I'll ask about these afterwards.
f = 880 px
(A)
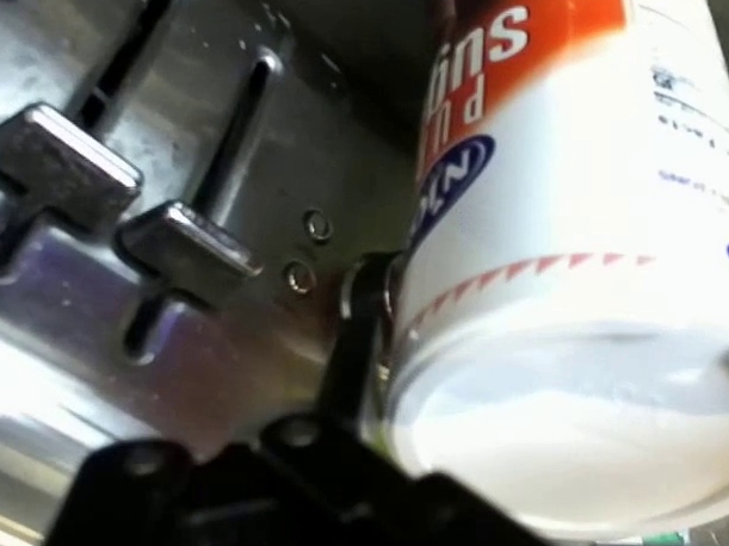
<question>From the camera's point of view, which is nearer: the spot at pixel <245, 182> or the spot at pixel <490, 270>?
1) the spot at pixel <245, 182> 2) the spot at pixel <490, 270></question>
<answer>2) the spot at pixel <490, 270></answer>
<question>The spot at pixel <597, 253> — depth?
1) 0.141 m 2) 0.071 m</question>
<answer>1) 0.141 m</answer>
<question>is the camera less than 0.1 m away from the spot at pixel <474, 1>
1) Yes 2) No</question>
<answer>2) No</answer>
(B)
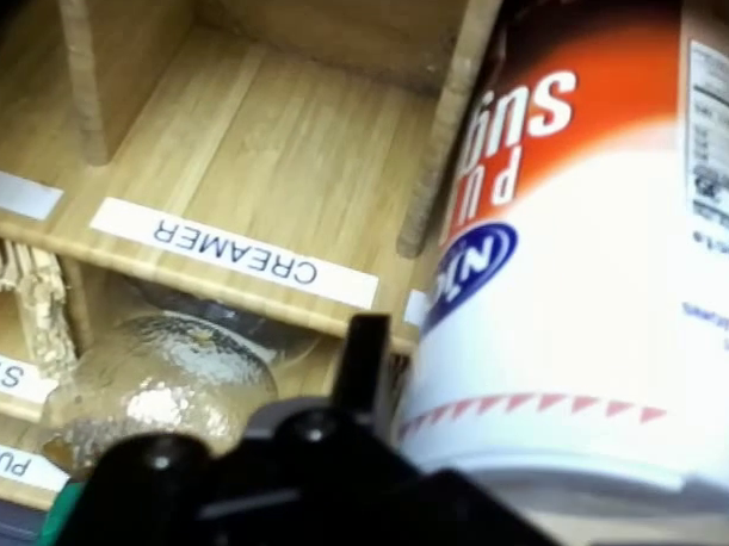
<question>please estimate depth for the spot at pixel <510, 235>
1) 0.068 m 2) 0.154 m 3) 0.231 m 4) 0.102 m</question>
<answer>2) 0.154 m</answer>
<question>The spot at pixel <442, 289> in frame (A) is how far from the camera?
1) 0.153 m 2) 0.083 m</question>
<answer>1) 0.153 m</answer>
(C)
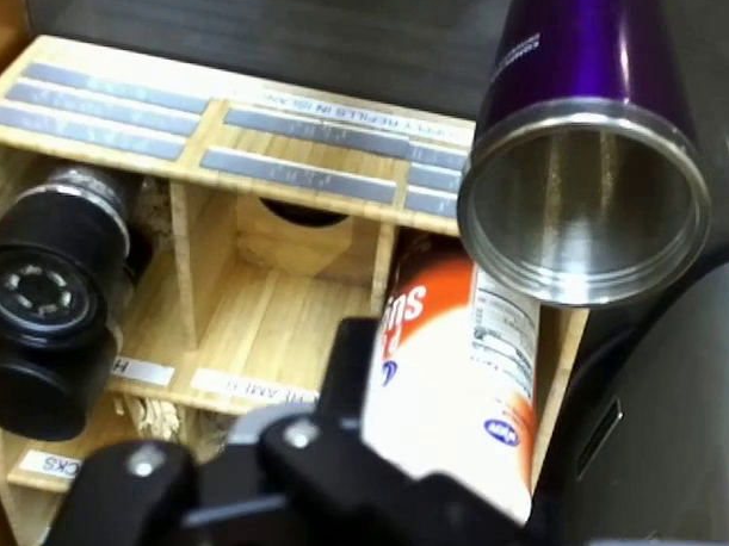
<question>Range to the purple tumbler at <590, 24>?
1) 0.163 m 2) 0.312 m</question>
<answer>2) 0.312 m</answer>
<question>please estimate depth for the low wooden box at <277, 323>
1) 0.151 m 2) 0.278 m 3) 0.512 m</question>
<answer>3) 0.512 m</answer>
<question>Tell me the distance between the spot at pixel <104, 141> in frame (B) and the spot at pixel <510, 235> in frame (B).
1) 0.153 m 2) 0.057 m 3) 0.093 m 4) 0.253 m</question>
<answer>1) 0.153 m</answer>
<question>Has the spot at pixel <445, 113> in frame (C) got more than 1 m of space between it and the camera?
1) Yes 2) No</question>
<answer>2) No</answer>
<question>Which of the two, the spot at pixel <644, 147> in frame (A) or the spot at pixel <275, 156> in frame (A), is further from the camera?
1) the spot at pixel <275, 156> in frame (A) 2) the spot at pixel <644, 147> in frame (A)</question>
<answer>1) the spot at pixel <275, 156> in frame (A)</answer>
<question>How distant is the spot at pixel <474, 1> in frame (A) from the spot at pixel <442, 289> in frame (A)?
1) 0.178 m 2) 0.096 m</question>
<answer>2) 0.096 m</answer>
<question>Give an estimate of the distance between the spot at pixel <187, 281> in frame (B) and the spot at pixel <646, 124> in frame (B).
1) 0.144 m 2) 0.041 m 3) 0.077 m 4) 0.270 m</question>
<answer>1) 0.144 m</answer>
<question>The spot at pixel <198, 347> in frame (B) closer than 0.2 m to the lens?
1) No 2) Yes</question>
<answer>1) No</answer>
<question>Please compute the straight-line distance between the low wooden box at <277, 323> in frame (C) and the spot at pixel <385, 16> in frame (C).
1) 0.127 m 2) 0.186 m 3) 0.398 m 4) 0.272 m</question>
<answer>2) 0.186 m</answer>
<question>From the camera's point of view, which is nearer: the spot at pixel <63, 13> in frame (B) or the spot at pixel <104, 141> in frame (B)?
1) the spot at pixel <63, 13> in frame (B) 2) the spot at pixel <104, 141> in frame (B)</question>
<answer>1) the spot at pixel <63, 13> in frame (B)</answer>
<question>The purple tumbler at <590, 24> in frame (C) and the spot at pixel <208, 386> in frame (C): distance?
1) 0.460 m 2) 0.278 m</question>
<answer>2) 0.278 m</answer>
